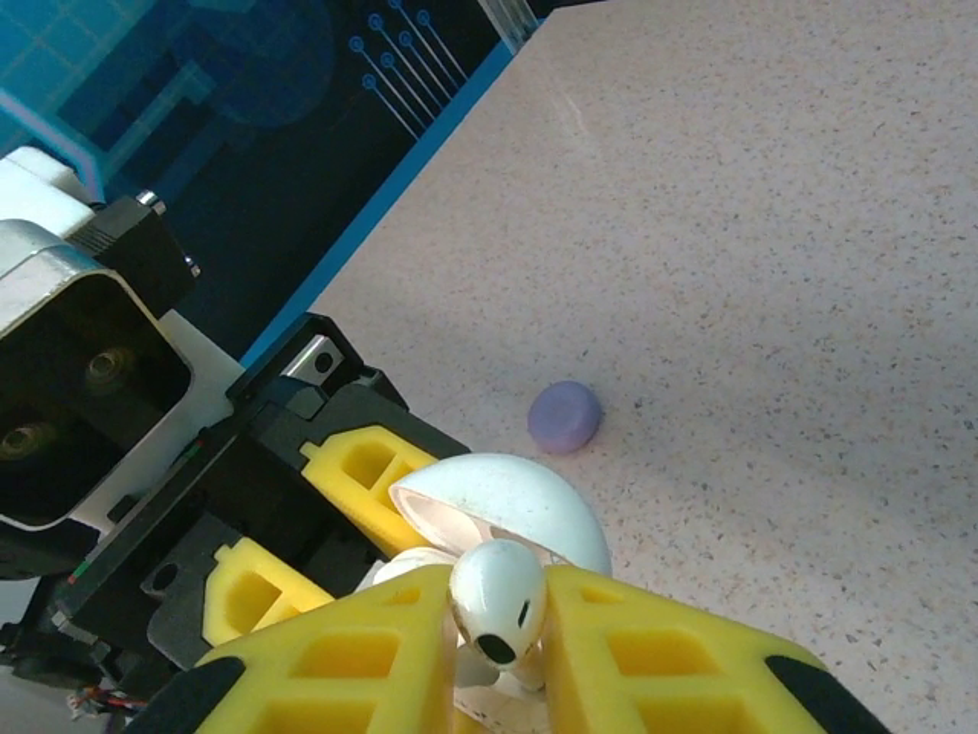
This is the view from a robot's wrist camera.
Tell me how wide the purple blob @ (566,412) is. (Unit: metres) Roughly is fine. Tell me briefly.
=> To grasp the purple blob @ (566,412), the gripper must open about 0.05 m.
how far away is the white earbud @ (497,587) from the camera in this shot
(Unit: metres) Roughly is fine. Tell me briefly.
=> The distance between the lens and the white earbud @ (497,587) is 0.08 m.
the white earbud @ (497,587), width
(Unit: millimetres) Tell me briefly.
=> For the white earbud @ (497,587), the width is 12 mm.
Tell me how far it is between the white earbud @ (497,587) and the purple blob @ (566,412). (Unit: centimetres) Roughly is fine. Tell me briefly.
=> The real-world distance between the white earbud @ (497,587) and the purple blob @ (566,412) is approximately 31 cm.
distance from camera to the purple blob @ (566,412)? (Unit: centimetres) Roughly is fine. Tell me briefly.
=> Measured from the camera, the purple blob @ (566,412) is 39 cm away.
